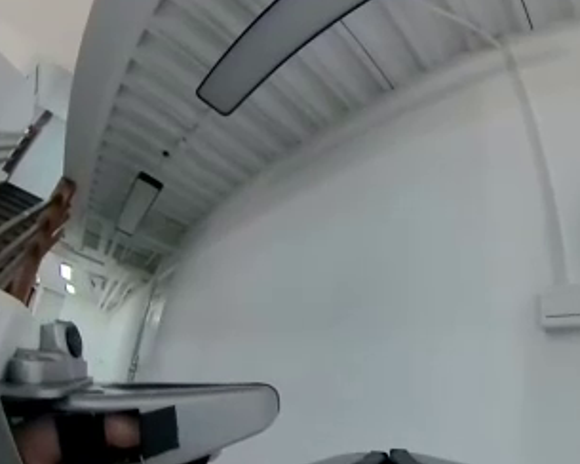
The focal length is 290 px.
Camera distance of the spot at <177, 232>?
[a] 814 cm [b] 384 cm
b
camera to the spot at <560, 356> distance pls
[a] 69 cm [b] 33 cm
b
Could you estimate how far the spot at <552, 236> is from the camera?
[a] 24 cm [b] 87 cm [c] 46 cm
c
From where this photo was taken, how far away is the spot at <274, 352>?
[a] 76 cm [b] 153 cm [c] 107 cm [d] 218 cm
c
closer to camera: the spot at <474, 455> or the spot at <436, 234>?
[a] the spot at <474, 455> [b] the spot at <436, 234>
a
The spot at <474, 455> and the spot at <261, 284>: distance?
[a] 325 cm [b] 119 cm [c] 72 cm [d] 196 cm
b
the depth at the spot at <261, 284>?
[a] 204 cm [b] 143 cm
b
